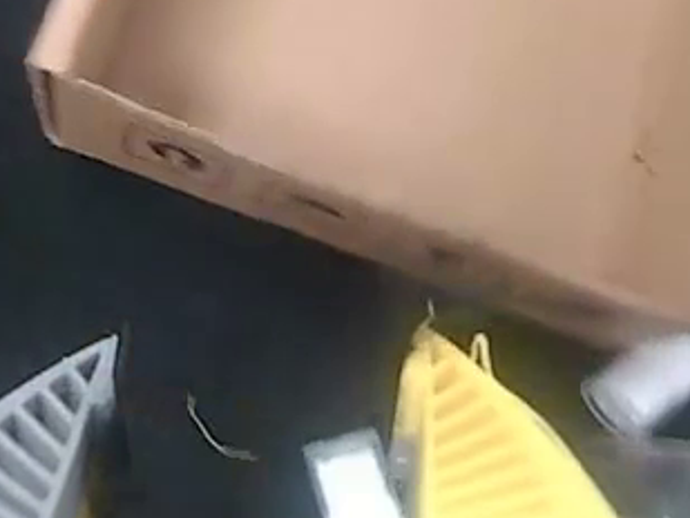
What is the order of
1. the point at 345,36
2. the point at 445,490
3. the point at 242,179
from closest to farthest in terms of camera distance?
1. the point at 445,490
2. the point at 242,179
3. the point at 345,36

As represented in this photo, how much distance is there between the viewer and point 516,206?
0.272 m

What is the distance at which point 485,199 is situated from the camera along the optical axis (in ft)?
0.886

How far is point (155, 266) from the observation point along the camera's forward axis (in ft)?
0.815

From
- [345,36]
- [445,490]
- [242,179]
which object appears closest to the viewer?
[445,490]

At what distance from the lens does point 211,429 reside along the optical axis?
24.4 centimetres

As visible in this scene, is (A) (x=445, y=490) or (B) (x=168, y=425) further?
(B) (x=168, y=425)

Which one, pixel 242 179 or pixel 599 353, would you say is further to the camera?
pixel 599 353

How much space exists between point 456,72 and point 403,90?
0.016 m

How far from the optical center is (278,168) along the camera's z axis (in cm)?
21.1

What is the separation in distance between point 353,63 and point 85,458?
179 mm

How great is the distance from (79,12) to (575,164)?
0.463ft

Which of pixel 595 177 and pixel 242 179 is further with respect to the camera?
pixel 595 177

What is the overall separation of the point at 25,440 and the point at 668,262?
181 millimetres

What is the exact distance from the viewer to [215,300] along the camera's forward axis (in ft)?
0.822

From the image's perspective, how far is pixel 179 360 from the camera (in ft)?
0.805

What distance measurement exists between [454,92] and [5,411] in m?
0.190

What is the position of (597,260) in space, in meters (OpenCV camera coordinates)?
(0.065, 0.000, 0.273)

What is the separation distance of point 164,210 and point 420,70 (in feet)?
0.259

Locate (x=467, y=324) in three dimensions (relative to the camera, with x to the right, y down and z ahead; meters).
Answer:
(0.031, 0.017, 0.265)

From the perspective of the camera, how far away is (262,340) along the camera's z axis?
251mm

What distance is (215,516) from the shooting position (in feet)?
0.787

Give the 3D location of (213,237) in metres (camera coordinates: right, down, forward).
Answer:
(-0.033, -0.005, 0.253)
